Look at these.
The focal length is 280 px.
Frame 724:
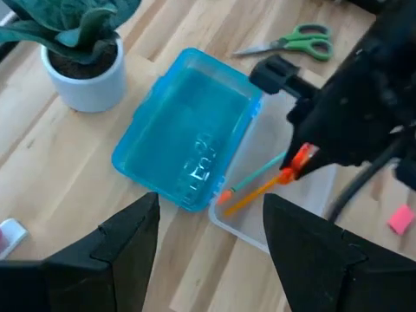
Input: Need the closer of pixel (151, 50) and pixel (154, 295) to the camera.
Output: pixel (154, 295)
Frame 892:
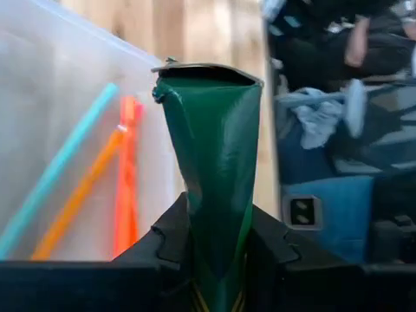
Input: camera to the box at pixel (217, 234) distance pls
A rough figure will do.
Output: 69 millimetres
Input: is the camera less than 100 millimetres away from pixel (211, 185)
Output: yes
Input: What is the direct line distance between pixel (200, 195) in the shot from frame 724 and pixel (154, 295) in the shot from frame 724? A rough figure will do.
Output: 134 millimetres
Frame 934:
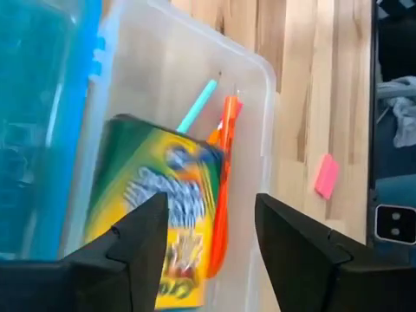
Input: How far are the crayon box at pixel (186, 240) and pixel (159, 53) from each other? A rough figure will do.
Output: 128 millimetres
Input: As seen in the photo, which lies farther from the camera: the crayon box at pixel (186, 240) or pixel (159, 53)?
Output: pixel (159, 53)
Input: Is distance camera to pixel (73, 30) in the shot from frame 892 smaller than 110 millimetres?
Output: no
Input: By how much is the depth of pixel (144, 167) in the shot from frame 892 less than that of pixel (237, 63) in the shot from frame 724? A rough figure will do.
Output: 248 millimetres
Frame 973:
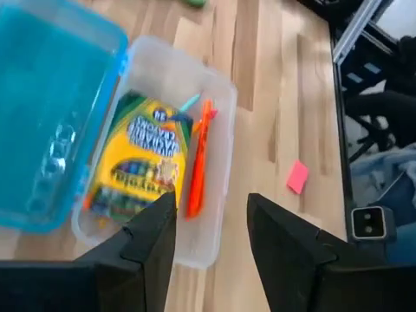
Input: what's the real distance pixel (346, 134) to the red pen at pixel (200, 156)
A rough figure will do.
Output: 317 millimetres
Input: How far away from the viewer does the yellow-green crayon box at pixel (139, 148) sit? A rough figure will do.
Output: 244 millimetres
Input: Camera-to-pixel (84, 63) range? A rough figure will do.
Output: 284 millimetres
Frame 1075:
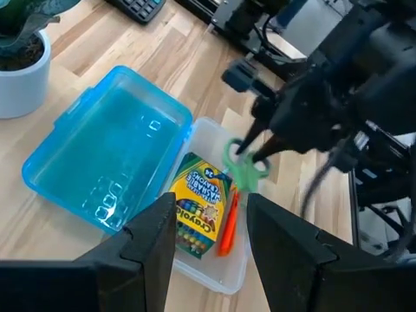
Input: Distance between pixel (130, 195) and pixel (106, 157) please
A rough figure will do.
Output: 57 millimetres
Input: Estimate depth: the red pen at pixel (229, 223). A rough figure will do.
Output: 381 millimetres
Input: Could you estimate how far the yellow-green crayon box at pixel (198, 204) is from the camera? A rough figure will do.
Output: 335 millimetres
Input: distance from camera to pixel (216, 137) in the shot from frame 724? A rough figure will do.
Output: 407 millimetres
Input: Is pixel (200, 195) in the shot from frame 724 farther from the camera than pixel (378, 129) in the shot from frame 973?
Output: no
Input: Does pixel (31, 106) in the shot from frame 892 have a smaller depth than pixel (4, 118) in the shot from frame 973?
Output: yes
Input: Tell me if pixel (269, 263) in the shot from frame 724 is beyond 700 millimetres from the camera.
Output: no
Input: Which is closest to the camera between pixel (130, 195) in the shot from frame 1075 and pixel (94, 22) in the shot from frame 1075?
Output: pixel (130, 195) in the shot from frame 1075
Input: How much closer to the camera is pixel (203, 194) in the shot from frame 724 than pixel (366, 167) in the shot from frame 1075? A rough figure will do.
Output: 430 millimetres
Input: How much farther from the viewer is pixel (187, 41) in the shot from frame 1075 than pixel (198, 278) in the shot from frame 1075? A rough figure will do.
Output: 239 millimetres
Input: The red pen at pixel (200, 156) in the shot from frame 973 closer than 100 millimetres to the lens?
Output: no
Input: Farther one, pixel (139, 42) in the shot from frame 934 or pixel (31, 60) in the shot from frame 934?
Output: pixel (139, 42) in the shot from frame 934
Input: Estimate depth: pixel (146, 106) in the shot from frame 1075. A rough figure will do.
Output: 416 millimetres
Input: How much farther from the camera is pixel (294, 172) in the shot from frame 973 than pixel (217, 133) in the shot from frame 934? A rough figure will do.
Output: 186 millimetres
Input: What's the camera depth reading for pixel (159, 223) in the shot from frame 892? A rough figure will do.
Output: 77 millimetres
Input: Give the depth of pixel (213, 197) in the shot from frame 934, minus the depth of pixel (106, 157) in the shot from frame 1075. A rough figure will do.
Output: -177 millimetres
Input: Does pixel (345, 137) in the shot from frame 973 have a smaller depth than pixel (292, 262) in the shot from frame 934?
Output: no
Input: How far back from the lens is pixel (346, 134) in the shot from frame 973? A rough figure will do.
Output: 500 millimetres
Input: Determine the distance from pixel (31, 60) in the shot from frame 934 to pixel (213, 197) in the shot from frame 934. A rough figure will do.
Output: 129 millimetres
